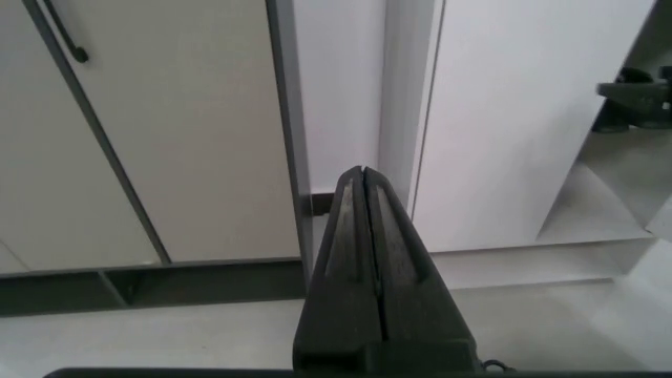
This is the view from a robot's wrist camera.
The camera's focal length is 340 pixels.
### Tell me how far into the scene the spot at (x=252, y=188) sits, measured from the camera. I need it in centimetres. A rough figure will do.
about 46 cm

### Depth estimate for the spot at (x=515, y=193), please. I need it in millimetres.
about 492 mm

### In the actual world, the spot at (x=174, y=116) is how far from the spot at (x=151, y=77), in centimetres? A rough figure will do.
about 5 cm

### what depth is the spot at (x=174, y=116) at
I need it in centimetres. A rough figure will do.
about 39 cm

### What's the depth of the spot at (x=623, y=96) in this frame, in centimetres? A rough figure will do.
about 36 cm

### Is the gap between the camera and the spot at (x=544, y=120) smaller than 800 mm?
yes

